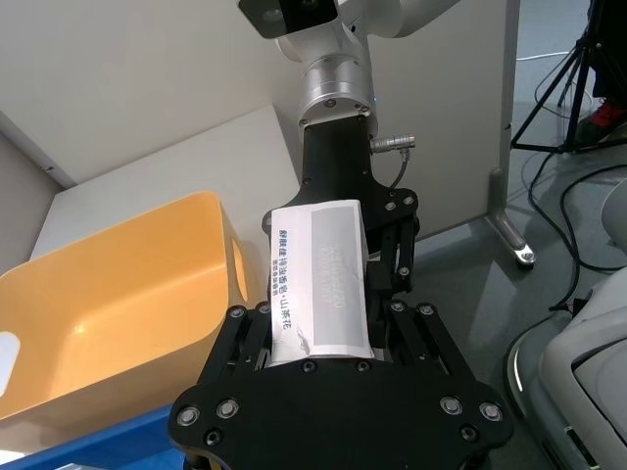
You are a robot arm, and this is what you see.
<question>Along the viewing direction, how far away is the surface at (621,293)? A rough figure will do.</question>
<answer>63 centimetres</answer>
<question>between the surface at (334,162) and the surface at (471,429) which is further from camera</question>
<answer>The surface at (334,162)</answer>
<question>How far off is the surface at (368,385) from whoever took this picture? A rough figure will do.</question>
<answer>11 centimetres</answer>
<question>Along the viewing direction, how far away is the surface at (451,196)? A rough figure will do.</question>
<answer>119 centimetres</answer>
